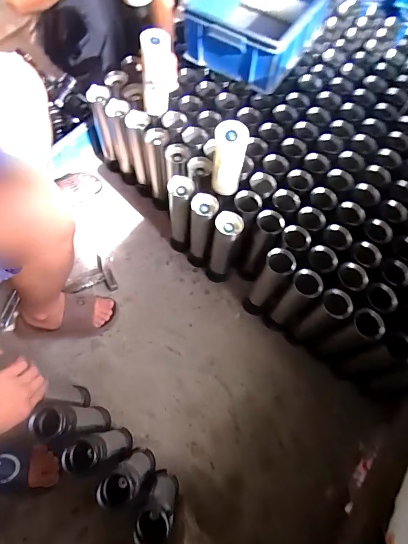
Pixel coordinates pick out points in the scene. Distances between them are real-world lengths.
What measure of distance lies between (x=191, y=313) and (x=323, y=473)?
53.7 centimetres

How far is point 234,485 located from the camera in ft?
2.755

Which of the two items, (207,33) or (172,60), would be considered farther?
(207,33)

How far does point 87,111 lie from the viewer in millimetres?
1114

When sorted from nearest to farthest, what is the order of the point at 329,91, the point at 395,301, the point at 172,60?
the point at 395,301 → the point at 172,60 → the point at 329,91

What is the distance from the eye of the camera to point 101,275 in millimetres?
1029

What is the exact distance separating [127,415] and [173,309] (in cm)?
31.5

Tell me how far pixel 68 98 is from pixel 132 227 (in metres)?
0.473

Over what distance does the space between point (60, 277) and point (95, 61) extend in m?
0.834

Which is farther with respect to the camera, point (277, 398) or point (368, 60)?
point (368, 60)

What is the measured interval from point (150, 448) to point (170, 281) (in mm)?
461

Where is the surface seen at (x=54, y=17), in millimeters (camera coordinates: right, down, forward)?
(-432, -739, 987)

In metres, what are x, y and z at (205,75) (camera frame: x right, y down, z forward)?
(0.006, -0.596, 1.031)

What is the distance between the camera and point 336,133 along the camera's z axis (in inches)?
37.77

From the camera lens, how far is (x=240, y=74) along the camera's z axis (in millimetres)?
1006

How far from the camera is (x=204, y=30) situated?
37.07 inches

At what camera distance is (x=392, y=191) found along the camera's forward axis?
89.1 cm

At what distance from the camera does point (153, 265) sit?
1077mm

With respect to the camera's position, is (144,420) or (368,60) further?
(368,60)

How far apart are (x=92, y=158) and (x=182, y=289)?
57.2cm

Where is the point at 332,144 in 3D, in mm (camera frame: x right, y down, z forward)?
(355, -352, 940)

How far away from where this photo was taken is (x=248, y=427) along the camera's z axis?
0.889 meters

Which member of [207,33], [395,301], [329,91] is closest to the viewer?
[395,301]
